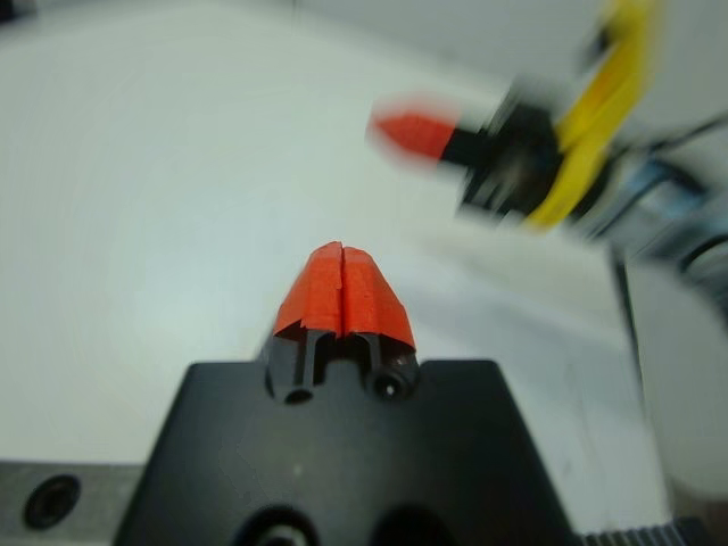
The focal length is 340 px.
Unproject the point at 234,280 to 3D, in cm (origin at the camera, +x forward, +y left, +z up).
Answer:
(23.6, 7.4, 0.4)

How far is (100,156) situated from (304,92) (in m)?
0.262

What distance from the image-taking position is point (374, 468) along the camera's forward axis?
0.151 feet

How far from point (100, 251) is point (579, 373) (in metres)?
0.341

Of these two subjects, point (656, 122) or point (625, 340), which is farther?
point (656, 122)

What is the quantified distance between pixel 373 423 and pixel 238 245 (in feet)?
0.745

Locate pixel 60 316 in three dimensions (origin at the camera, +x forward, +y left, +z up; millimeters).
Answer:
(198, 164, -18)

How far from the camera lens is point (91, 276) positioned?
0.218 metres

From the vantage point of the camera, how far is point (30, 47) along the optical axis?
38.3 centimetres

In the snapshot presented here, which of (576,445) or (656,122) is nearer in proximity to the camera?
(576,445)

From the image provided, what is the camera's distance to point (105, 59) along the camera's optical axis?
39.4 cm

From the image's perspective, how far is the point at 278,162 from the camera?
1.095 feet

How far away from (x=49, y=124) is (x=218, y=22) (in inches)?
15.13

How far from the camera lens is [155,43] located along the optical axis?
447 millimetres

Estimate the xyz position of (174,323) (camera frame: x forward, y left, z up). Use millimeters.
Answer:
(208, 102, -23)

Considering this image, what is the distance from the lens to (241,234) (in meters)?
0.263

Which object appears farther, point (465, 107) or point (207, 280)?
point (465, 107)

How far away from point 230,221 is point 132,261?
75 mm

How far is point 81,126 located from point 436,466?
401 millimetres

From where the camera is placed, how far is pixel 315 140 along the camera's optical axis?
373 millimetres

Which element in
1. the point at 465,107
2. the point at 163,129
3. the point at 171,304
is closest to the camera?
the point at 171,304

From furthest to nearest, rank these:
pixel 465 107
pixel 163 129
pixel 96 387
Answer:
1. pixel 465 107
2. pixel 163 129
3. pixel 96 387

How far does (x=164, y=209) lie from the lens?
26.5 cm
